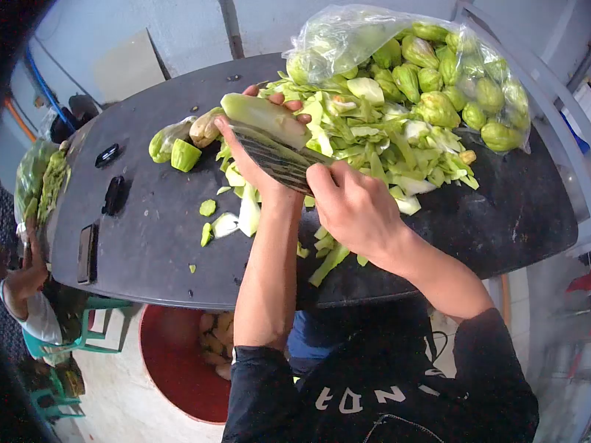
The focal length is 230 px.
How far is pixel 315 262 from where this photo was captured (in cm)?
35.6

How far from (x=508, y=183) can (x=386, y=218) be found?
0.45 meters

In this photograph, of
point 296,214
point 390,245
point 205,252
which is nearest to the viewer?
point 390,245

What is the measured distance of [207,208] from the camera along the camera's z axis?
1.322 ft

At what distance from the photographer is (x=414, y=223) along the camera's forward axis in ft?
1.19

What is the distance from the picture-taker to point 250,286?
272mm

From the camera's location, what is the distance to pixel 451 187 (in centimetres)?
37.3

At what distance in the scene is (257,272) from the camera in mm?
265

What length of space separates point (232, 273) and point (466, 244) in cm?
42.2

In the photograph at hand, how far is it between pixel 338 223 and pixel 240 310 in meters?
0.18

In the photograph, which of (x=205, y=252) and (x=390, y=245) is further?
(x=205, y=252)

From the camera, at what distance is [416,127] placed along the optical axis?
384 millimetres

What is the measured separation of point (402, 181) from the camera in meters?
0.38

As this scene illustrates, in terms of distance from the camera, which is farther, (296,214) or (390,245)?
(296,214)

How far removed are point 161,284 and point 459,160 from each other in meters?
0.67

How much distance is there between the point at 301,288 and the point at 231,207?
188 millimetres

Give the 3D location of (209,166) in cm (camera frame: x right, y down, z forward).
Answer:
(-18.8, -11.6, 45.4)

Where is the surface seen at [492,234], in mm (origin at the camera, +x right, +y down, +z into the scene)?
(390, 27, 326)

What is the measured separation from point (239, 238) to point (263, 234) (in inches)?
5.72

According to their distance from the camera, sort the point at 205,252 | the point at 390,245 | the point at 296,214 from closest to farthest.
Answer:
the point at 390,245 → the point at 296,214 → the point at 205,252

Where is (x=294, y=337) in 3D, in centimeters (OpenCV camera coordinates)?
(-0.9, 25.1, 44.8)

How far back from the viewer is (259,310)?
0.885 feet
